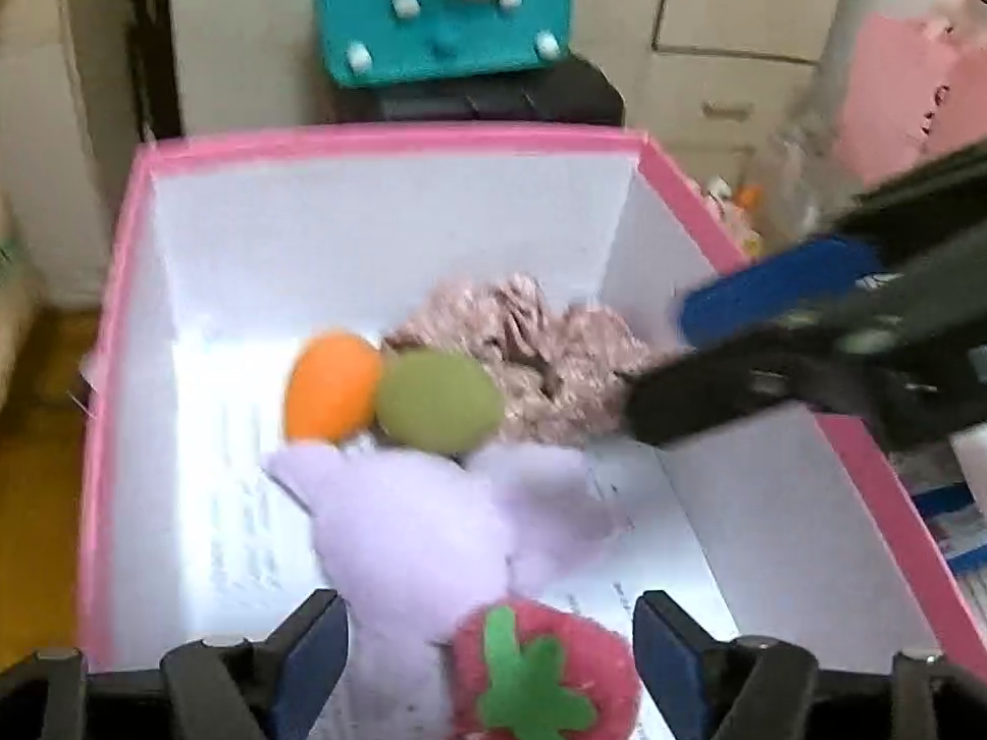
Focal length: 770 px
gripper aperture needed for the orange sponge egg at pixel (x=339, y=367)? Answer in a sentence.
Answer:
It's about 3 centimetres across.
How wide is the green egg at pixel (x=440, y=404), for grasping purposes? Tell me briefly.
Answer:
roughly 5 centimetres
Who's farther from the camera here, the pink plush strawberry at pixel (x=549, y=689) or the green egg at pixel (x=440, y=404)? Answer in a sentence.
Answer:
The more distant is the green egg.
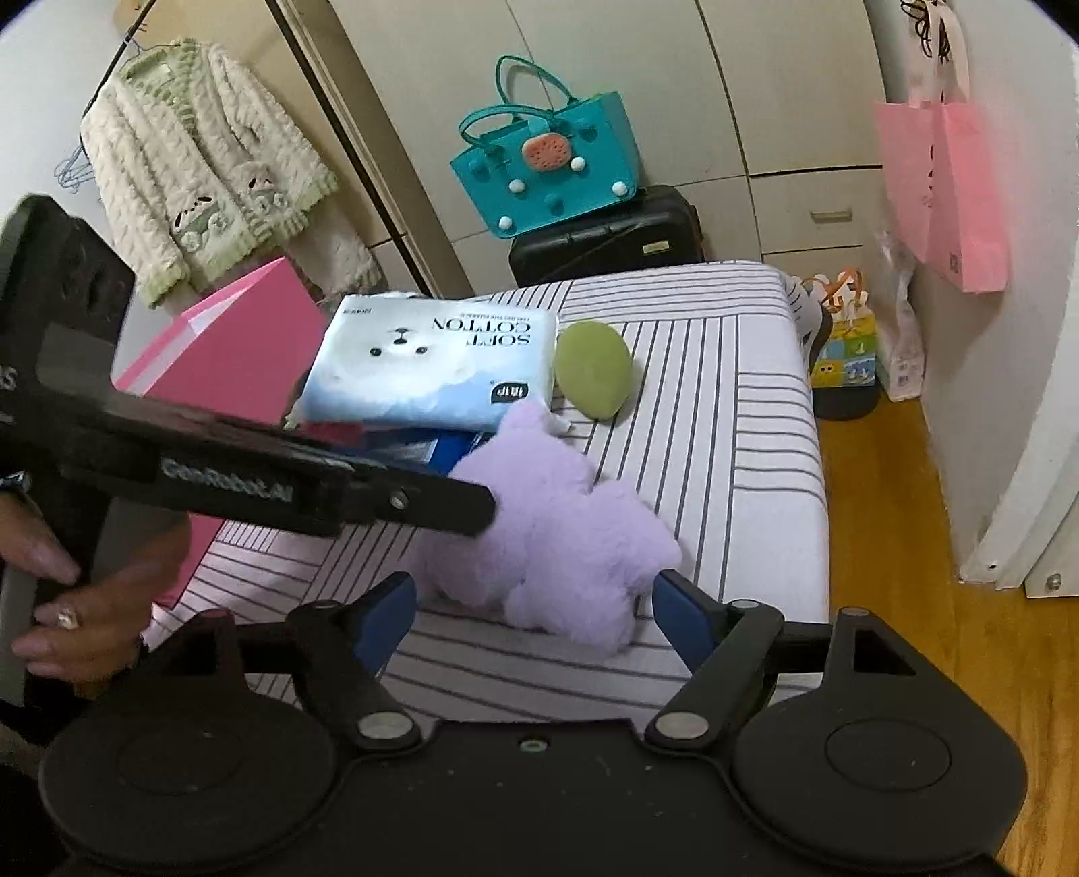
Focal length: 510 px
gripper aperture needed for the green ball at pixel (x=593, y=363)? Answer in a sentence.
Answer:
It's about 4 centimetres across.
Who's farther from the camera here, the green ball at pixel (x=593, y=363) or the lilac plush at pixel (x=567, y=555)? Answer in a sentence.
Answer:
The more distant is the green ball.
